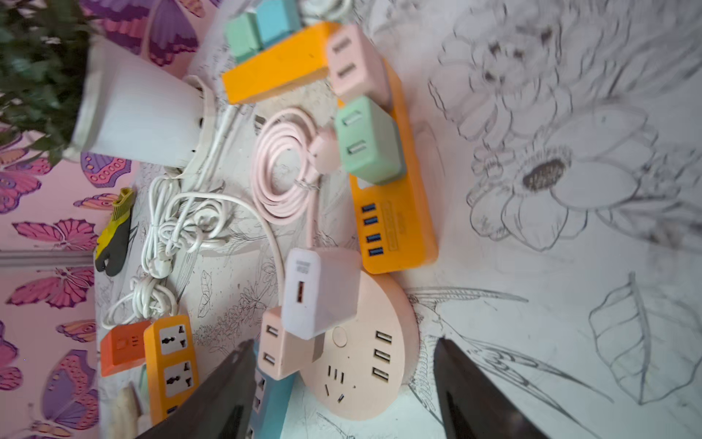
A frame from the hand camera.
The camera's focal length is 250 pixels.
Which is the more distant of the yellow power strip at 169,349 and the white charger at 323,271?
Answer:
yellow power strip
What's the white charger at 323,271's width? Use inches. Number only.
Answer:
2.2
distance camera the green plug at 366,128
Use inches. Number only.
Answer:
5.6
